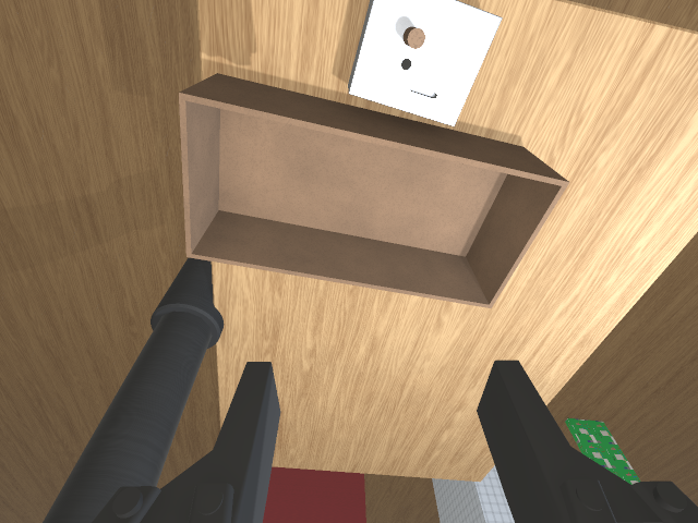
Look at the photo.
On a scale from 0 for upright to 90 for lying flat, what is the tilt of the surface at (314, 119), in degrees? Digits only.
1
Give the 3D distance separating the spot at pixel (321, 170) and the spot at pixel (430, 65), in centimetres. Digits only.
14
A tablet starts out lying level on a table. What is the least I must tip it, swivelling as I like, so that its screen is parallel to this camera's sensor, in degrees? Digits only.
35
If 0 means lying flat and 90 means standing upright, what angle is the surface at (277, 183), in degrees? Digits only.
0
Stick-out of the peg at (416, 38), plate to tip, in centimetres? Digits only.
2
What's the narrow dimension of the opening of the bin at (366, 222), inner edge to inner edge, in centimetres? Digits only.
13
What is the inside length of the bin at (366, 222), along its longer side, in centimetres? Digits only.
29
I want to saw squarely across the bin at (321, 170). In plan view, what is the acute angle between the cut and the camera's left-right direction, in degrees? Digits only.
76
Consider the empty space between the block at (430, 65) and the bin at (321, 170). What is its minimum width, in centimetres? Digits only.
1
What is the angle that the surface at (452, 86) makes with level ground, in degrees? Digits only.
0
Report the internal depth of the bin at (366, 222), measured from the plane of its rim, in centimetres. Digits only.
8
